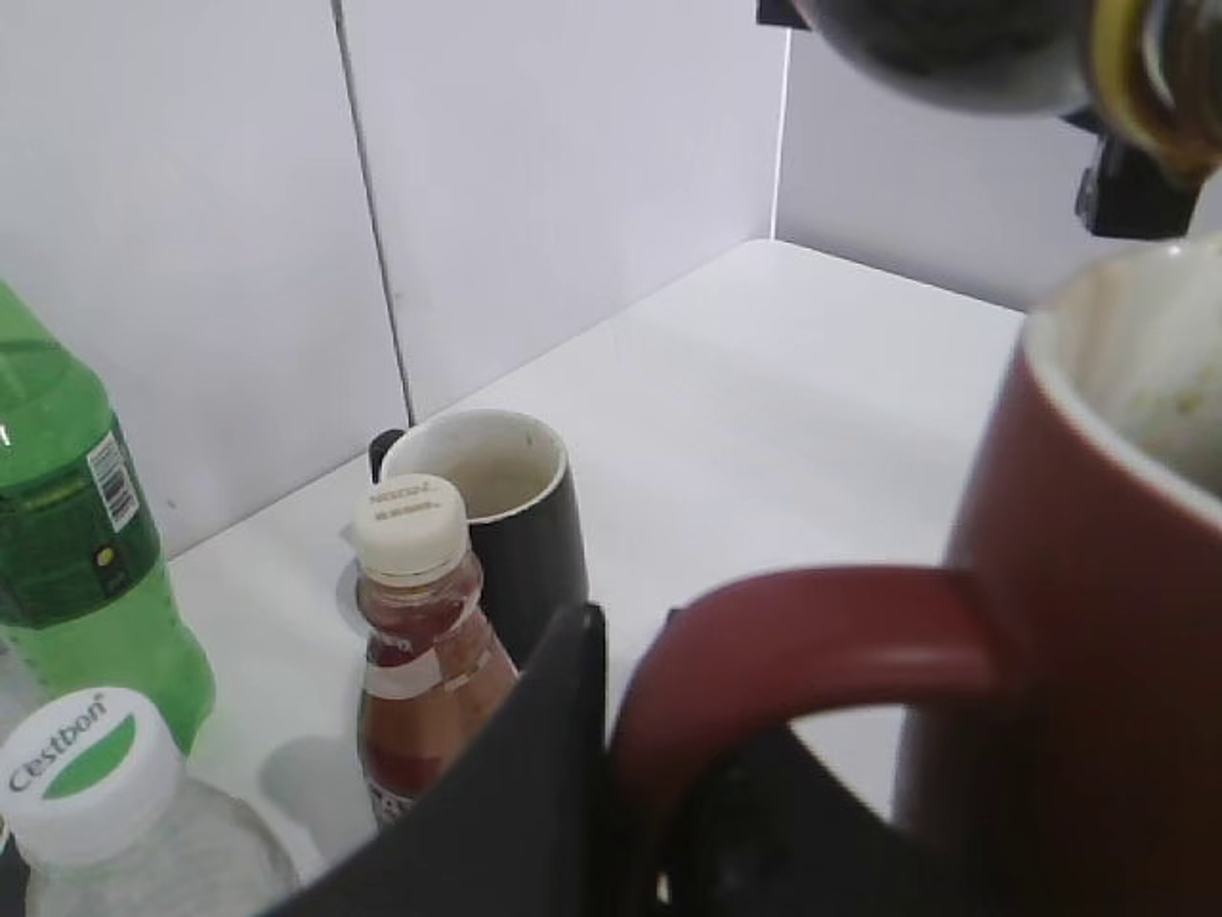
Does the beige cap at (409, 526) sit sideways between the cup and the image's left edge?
yes
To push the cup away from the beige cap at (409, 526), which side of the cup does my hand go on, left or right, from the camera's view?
left
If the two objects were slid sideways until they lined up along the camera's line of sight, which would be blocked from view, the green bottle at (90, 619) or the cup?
the green bottle
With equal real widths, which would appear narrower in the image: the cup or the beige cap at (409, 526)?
the beige cap
